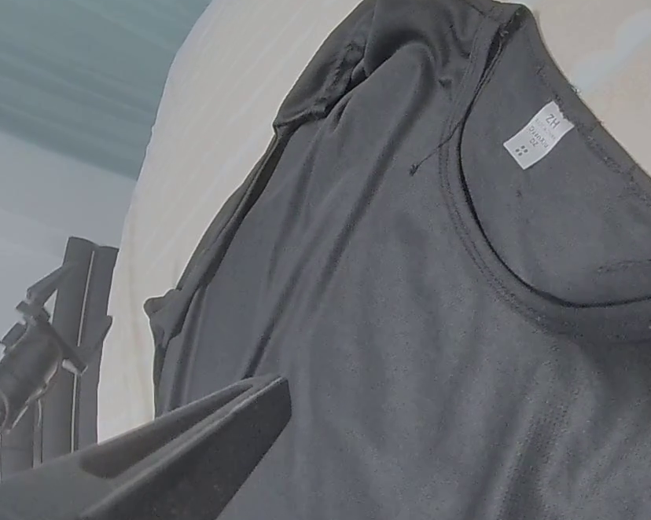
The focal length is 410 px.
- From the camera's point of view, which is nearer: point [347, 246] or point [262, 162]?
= point [347, 246]
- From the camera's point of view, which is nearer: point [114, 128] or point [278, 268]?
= point [278, 268]
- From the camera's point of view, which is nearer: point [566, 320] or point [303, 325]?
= point [566, 320]
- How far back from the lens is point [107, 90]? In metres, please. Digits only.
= 1.929
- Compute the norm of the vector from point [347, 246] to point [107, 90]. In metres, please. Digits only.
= 2.168
